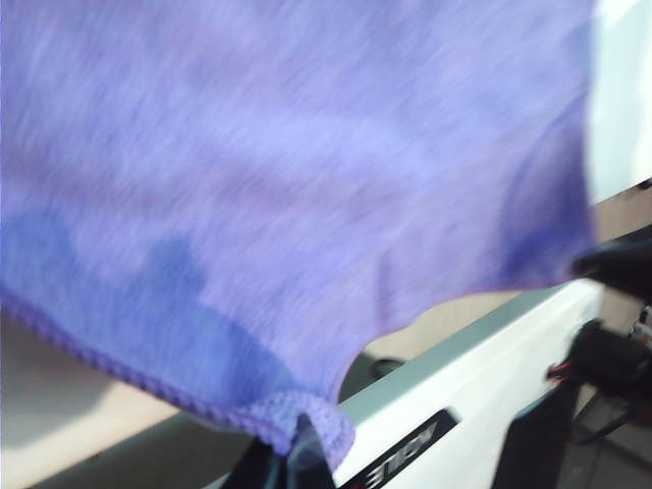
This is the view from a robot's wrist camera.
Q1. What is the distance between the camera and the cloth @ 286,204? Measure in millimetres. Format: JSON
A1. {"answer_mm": 145}

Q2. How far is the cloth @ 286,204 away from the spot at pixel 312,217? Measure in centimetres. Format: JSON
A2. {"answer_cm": 1.4}

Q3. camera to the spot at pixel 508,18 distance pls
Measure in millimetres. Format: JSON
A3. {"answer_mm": 206}

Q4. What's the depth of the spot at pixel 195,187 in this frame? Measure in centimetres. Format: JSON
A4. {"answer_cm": 12.0}

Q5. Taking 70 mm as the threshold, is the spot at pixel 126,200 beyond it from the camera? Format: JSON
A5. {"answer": true}

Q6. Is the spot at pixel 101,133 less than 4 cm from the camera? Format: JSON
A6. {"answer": false}

